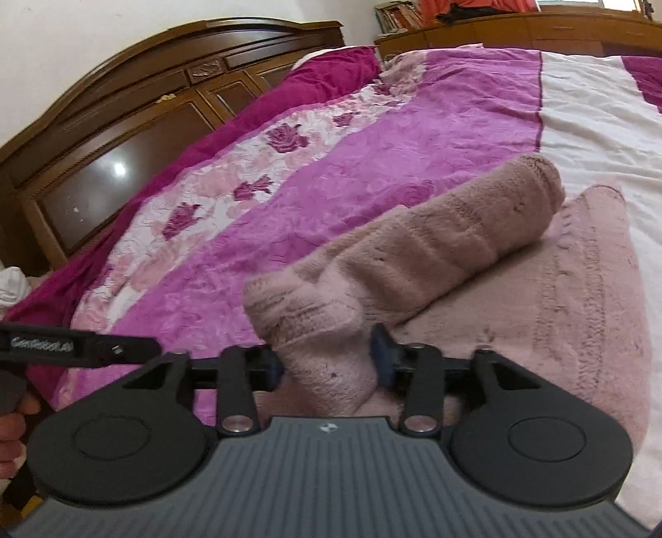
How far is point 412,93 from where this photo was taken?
2.954 ft

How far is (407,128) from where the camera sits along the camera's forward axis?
58.7cm

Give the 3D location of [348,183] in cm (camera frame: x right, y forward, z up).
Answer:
(2.6, 45.3, 11.2)

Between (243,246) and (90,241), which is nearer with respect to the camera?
(243,246)

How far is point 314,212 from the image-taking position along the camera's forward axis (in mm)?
427

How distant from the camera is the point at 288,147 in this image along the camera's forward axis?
74.2 cm

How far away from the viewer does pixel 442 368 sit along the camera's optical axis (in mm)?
81

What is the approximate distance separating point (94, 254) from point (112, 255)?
0.546 feet

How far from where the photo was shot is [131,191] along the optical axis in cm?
82.1

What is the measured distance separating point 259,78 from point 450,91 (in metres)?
0.878

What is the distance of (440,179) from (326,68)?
0.931 m

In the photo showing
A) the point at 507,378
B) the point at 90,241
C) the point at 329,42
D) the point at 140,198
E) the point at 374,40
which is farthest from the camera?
the point at 374,40

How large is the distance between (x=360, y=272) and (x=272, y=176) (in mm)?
526

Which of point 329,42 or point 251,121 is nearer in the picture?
point 251,121

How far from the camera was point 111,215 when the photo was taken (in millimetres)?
773

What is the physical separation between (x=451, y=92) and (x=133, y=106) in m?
1.081

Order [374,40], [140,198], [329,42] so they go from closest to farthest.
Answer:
[140,198] → [329,42] → [374,40]

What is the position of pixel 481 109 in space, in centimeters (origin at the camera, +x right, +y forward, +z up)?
(32.6, 55.9, 32.2)

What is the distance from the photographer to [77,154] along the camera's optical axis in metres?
0.724

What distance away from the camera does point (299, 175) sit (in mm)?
566

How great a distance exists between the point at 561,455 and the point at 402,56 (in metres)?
1.366

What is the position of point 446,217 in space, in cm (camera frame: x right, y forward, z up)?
(5.4, 13.7, 1.9)

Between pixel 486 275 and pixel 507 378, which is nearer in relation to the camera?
pixel 507 378
